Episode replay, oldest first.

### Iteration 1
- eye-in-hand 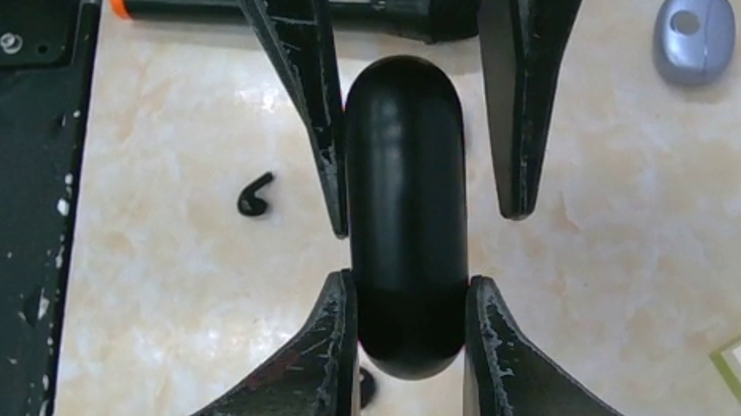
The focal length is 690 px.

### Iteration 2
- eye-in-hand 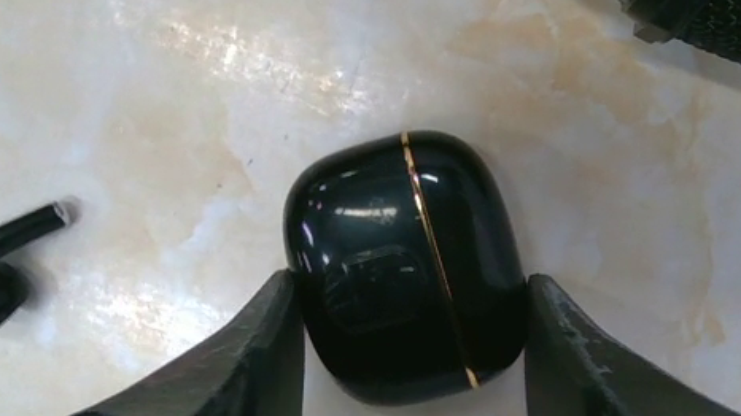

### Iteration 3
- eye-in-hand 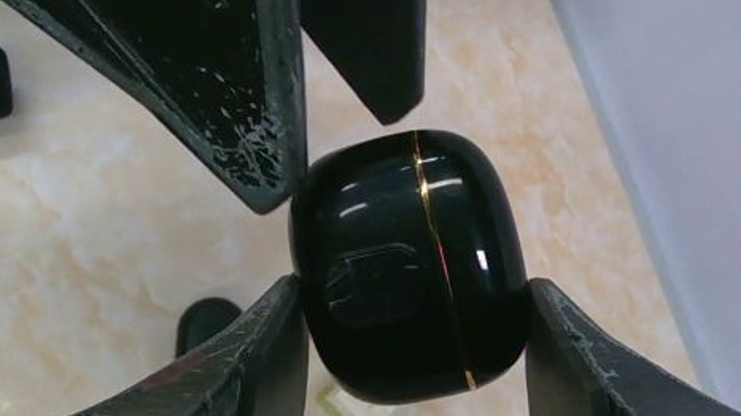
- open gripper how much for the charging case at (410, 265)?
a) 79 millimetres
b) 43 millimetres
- b) 43 millimetres
